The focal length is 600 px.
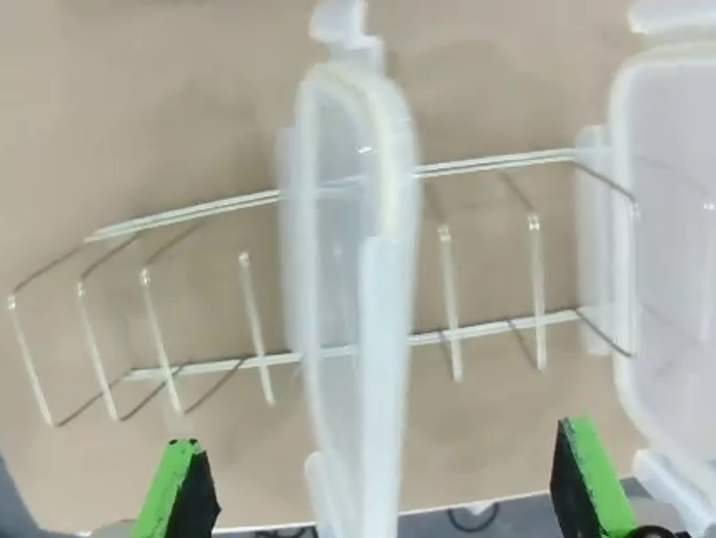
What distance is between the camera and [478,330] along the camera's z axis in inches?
12.96

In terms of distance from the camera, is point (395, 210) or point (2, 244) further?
point (2, 244)

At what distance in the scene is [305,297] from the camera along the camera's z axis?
33.0cm

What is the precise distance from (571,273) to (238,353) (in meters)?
0.194

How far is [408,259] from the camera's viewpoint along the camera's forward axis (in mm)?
157

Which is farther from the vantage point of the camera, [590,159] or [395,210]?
[590,159]

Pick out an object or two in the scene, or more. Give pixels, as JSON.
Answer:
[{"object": "wire rack", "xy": [172, 308]}]

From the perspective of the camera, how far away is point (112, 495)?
1.257 feet

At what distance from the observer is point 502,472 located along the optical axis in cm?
35.3

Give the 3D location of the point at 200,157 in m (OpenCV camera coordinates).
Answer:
(-0.085, -0.061, 0.318)

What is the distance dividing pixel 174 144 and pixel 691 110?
25.4 centimetres

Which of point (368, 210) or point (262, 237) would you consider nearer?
point (368, 210)

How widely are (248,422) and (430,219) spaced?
163 millimetres

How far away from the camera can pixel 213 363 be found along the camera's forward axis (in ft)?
1.133

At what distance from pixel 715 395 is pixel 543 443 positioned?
0.481ft

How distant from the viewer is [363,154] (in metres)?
0.157

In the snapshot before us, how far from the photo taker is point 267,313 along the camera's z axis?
1.109 ft

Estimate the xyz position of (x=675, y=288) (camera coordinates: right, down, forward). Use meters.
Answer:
(0.140, 0.007, 0.243)
